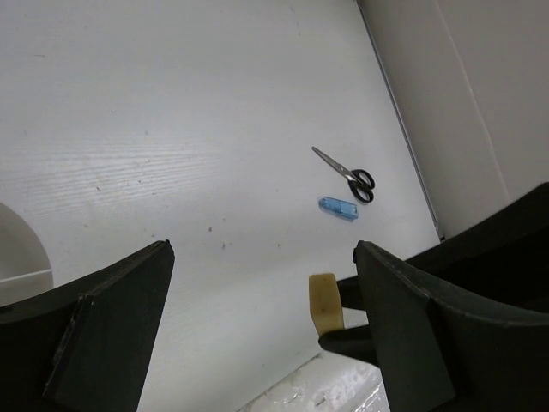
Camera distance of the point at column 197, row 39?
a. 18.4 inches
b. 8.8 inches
a. 18.4 inches
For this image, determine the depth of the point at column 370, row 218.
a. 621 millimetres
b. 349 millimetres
a. 621 millimetres
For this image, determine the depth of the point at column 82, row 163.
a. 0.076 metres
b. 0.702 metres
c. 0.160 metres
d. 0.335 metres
d. 0.335 metres
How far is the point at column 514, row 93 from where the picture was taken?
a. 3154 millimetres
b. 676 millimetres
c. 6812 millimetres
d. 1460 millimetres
b. 676 millimetres
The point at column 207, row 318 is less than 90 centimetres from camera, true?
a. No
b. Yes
b. Yes
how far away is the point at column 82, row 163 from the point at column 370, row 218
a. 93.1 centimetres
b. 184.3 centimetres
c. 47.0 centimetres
c. 47.0 centimetres
